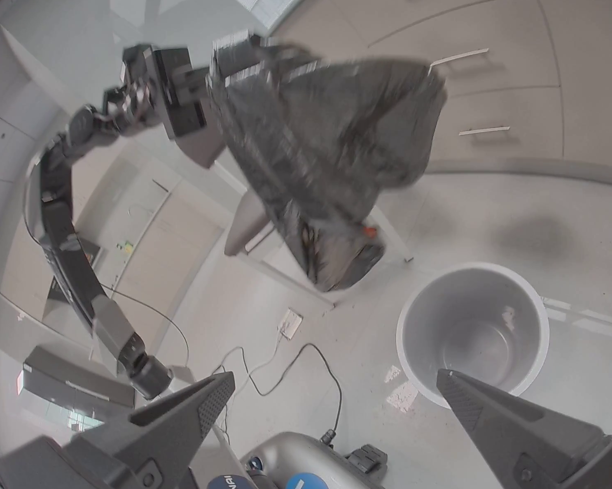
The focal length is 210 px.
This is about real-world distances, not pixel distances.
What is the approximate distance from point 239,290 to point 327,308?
817mm

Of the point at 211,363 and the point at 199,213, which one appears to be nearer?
the point at 211,363

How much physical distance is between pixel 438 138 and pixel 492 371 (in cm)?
69.7

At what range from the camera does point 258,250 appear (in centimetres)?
56.1

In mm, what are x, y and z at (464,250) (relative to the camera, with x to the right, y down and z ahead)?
(468, 9, 528)

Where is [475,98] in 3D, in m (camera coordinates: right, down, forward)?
(0.429, -0.406, 0.396)

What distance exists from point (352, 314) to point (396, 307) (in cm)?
16.3

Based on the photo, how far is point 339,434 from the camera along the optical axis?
1.528ft

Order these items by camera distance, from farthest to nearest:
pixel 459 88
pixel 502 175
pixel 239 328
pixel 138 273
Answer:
pixel 138 273 > pixel 239 328 > pixel 502 175 > pixel 459 88

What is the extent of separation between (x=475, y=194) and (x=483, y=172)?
0.389 ft

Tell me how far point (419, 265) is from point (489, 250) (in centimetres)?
21.8

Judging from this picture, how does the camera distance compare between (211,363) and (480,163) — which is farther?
(211,363)

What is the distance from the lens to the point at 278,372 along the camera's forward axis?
771mm

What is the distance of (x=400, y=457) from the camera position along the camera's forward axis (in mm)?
327

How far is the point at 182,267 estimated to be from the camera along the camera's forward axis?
91.99 inches

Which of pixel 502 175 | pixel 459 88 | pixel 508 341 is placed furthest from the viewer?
pixel 502 175

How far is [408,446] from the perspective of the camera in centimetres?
33.5

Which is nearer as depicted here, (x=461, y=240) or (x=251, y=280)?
(x=461, y=240)

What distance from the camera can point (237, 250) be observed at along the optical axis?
53.3 centimetres

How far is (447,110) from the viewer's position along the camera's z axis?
19.14 inches

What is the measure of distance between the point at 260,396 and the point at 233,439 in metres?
0.28

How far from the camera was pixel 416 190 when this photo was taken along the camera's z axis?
802 millimetres

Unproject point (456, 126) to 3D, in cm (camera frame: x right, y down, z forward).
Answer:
(44.0, -37.2, 50.5)
